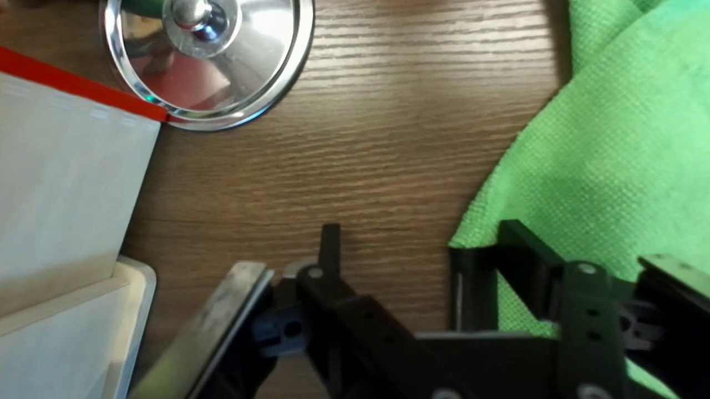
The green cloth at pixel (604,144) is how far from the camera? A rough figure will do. 15 centimeters.
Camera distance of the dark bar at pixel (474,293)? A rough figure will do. 16 centimeters.
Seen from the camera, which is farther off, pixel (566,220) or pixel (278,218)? Pixel (278,218).
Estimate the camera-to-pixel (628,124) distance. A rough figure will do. 15 centimeters.
